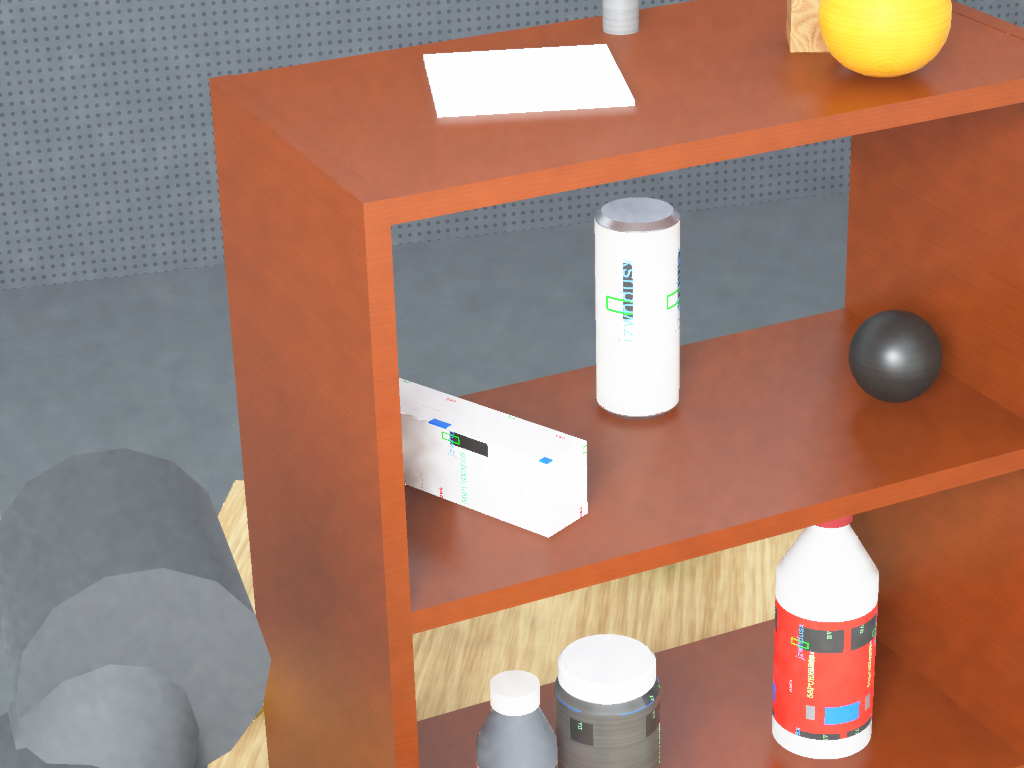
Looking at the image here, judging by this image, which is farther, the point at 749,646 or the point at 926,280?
the point at 749,646

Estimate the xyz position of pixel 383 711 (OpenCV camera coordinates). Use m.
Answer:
(-0.072, 0.183, 1.264)

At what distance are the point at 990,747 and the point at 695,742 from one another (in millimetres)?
197

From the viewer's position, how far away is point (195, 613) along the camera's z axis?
94.1cm

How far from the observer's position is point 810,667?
147.9 centimetres

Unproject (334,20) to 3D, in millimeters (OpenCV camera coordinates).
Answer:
(-331, -679, 4214)

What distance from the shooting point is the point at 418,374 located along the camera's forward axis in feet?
12.731

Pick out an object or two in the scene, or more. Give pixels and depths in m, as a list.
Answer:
- bottle [516,726]: 1.348 m
- box [492,461]: 1.307 m

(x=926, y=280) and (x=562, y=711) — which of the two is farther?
(x=926, y=280)

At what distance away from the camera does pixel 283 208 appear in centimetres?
123.9

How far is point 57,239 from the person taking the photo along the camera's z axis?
425.8cm

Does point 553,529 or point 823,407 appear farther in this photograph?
point 823,407

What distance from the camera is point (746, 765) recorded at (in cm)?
150.3

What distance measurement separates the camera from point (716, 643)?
1.642 metres

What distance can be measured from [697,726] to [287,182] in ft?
1.750

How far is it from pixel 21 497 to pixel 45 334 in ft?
10.261

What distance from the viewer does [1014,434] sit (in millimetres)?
1403

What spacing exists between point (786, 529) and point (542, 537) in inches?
5.74
